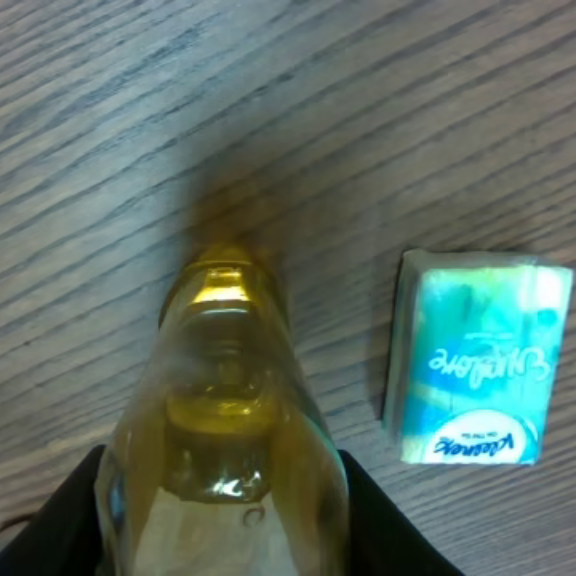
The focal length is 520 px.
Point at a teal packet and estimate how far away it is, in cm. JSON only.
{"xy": [484, 301], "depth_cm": 16.9}
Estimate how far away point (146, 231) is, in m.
0.188
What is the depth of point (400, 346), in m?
0.186
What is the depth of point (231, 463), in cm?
7.3
